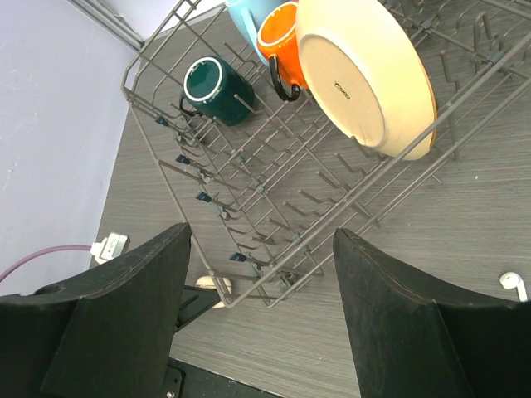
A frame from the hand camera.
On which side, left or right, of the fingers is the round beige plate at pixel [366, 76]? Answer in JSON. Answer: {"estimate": "right"}
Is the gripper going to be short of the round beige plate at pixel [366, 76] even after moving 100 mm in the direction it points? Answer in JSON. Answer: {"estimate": true}
